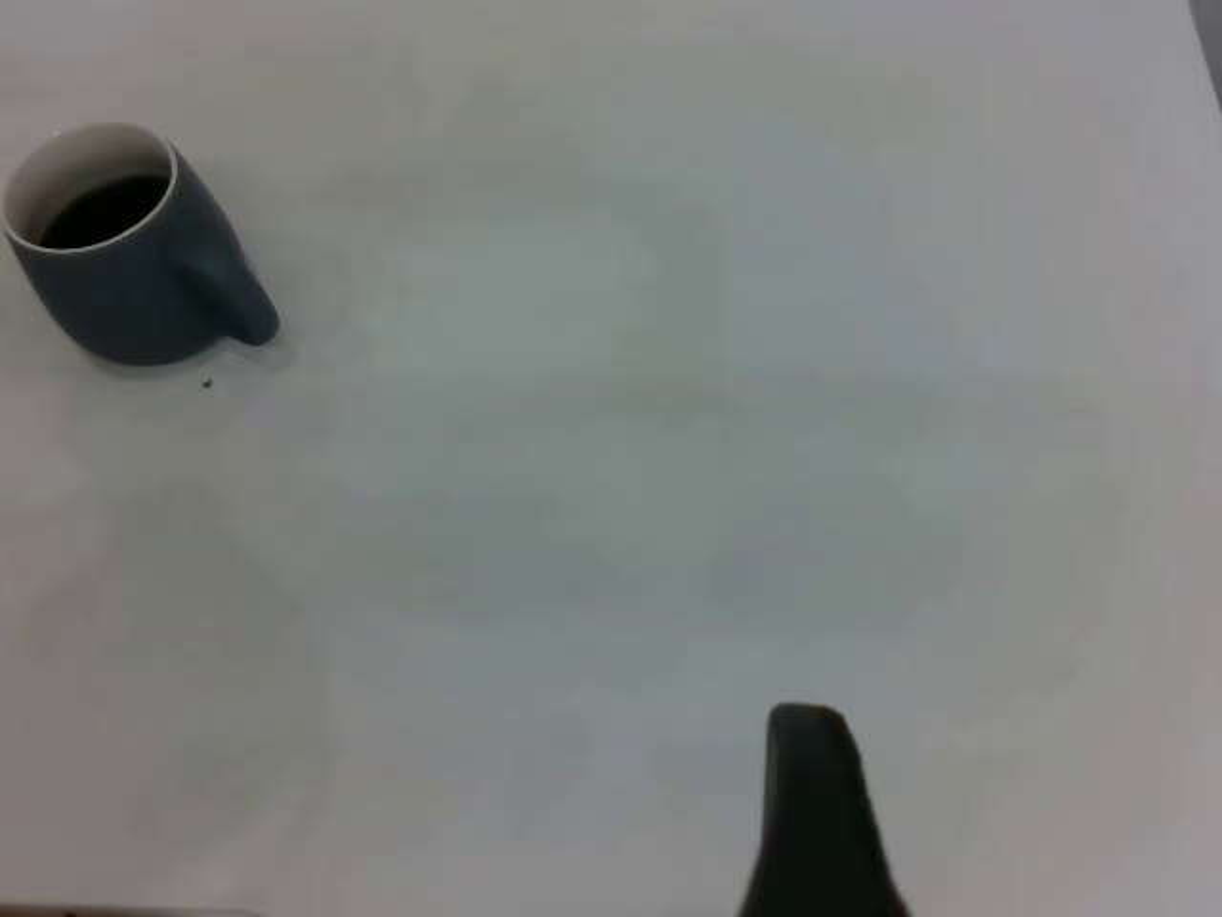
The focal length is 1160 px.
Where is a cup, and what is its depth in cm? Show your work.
Pixel: (119, 287)
Opposite edges: (59, 134), (192, 356)
Apparent size = sqrt((192 - 59)^2 + (356 - 134)^2) = 259 px
Actual size ≈ 10.7 cm
Depth = focal length * actual size / apparent size = 1160 * 10.7 / 259 = 47.9 cm
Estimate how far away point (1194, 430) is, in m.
0.49
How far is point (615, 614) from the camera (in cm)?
45.6
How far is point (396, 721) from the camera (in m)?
0.44
